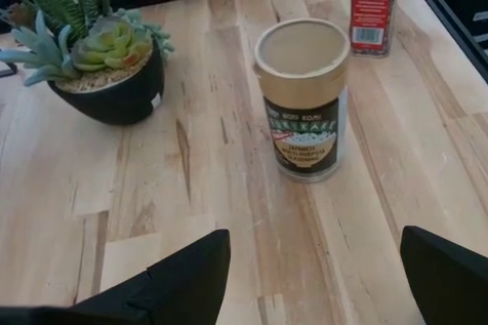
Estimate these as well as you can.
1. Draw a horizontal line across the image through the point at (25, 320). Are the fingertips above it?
yes
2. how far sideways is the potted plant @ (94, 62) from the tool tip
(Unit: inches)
6.7 left
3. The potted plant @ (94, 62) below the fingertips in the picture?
no
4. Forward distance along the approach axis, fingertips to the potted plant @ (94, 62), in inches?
7.7
